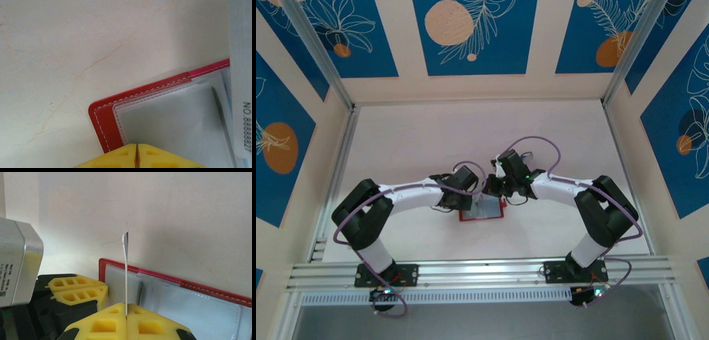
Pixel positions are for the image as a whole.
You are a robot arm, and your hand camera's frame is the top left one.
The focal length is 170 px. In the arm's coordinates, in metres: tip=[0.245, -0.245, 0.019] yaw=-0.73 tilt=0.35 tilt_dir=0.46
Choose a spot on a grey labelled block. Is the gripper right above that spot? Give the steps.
Grey labelled block: pixel (250, 72)
Going straight down, the gripper lands at: (136, 149)
Offset right in the picture ≈ 0.039 m
Offset up in the picture ≈ 0.044 m
Picture right, in the arm's axes = (cos(yaw), sin(yaw)) = (cos(-0.73), sin(-0.73)) = (0.745, -0.667)
Picture up, in the arm's axes = (-sin(yaw), cos(yaw)) = (0.667, 0.745)
Move = offset right × picture right + offset up × picture up = 0.039 × (0.745, -0.667) + 0.044 × (0.667, 0.745) = (0.058, 0.007) m
New position = tip + move = (0.245, -0.245) + (0.058, 0.007) = (0.303, -0.238) m
Length of the move = √(0.058² + 0.007²) = 0.058 m
Lined up (within 0.02 m)? 0.058 ≥ 0.02, so no
